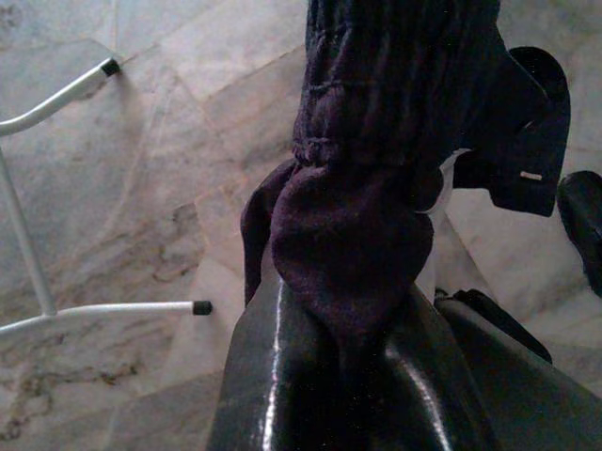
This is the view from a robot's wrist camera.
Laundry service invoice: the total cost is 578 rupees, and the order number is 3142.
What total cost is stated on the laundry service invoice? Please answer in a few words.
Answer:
578 rupees
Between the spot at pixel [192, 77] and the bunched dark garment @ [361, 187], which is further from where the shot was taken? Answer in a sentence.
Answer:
The spot at pixel [192, 77] is further.
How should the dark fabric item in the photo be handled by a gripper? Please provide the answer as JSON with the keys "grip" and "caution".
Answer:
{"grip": "Hold the fabric firmly between the fingers without pulling sharply", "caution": "Keep loose parts from snagging on nearby objects"}
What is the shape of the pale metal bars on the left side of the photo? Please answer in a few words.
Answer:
Slender rods, some curved
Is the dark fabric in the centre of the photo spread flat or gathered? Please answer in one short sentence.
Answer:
The dark fabric is gathered and bunched up.
